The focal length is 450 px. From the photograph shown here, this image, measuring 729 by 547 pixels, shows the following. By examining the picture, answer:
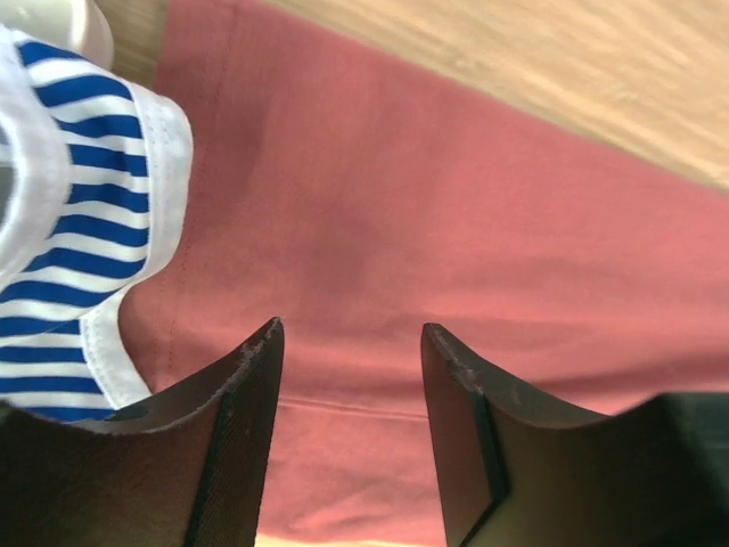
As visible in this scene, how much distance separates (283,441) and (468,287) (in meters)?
0.11

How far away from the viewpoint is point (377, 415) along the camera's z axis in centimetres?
21.4

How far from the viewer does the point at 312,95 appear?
0.17 meters

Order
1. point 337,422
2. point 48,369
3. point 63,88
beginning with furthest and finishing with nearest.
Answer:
point 337,422 → point 48,369 → point 63,88

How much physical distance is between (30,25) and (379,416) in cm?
19.3

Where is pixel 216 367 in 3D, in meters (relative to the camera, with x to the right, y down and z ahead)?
(-0.034, 0.021, 0.102)

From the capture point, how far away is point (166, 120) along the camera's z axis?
11.3 centimetres

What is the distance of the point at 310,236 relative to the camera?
18.6cm

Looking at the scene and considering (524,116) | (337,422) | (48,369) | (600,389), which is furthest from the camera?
(600,389)

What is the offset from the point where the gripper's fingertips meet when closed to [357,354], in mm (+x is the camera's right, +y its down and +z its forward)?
(-1, 18, 54)

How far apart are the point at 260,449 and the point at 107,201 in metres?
0.07

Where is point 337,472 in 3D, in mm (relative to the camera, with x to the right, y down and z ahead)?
(-14, 96, 218)

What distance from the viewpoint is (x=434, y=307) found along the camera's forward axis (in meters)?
0.20

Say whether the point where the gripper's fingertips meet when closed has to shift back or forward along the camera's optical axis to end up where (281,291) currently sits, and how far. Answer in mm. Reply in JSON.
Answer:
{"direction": "forward", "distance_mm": 40}

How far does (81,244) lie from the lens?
0.11 m

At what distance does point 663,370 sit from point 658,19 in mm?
173

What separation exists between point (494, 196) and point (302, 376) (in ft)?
0.38

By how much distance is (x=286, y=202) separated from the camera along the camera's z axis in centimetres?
18.0

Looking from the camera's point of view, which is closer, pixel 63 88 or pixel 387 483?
pixel 63 88

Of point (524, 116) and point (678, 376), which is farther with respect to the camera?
point (678, 376)

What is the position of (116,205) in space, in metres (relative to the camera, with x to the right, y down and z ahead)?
(-0.063, -0.018, 0.112)

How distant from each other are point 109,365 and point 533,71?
19.9 centimetres

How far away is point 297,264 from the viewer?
188 mm

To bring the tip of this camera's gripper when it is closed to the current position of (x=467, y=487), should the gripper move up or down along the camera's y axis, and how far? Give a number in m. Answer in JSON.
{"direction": "down", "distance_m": 0.025}

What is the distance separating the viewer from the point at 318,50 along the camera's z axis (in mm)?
167

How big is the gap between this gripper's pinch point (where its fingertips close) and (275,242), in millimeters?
58

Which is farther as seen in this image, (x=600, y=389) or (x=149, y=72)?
(x=600, y=389)
